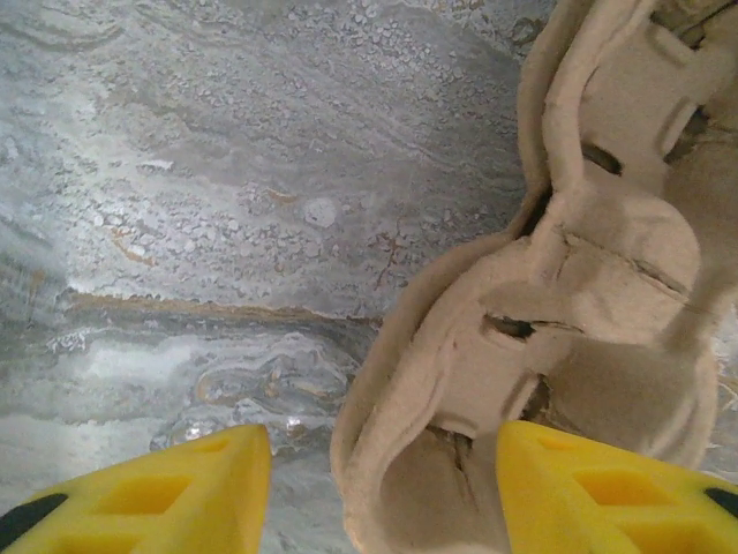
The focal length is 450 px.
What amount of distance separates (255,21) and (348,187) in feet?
0.189

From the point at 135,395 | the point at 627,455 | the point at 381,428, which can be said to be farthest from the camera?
the point at 135,395

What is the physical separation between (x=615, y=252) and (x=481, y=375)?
6.8 centimetres

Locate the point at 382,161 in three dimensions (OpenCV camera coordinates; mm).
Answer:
(3, -39, 153)

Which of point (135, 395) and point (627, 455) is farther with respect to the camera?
point (135, 395)

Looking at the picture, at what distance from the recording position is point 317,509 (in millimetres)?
184

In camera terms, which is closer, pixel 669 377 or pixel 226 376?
pixel 669 377

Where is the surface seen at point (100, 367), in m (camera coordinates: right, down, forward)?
(-0.095, 0.031, 0.156)

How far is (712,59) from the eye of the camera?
0.142m

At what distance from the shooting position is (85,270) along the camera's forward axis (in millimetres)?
147

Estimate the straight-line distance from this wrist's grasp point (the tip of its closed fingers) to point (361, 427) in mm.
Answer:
24

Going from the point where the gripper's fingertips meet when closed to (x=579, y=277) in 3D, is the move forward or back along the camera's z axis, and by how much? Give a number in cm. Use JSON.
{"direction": "forward", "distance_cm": 2.5}

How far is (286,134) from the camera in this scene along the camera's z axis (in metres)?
0.146

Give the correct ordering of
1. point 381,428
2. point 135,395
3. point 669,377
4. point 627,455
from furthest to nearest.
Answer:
point 135,395 > point 669,377 > point 381,428 > point 627,455

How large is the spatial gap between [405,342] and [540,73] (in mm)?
74

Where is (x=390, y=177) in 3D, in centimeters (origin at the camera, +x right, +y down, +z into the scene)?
(0.5, -3.4, 15.5)

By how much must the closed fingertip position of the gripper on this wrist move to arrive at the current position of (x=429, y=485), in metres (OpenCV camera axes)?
(0.016, 0.031, 0.051)

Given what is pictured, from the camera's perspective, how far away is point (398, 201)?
15.8 centimetres

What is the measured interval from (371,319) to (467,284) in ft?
0.213

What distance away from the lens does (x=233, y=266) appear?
0.506 feet

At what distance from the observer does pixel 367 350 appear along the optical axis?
17.0 centimetres

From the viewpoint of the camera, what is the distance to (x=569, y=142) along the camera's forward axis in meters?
0.106

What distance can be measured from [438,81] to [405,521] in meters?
0.136

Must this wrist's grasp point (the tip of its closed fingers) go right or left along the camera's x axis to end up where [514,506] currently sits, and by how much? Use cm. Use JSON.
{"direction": "right", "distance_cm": 2.4}

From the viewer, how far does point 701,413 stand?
0.136 metres

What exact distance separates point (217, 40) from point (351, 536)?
14.7 centimetres
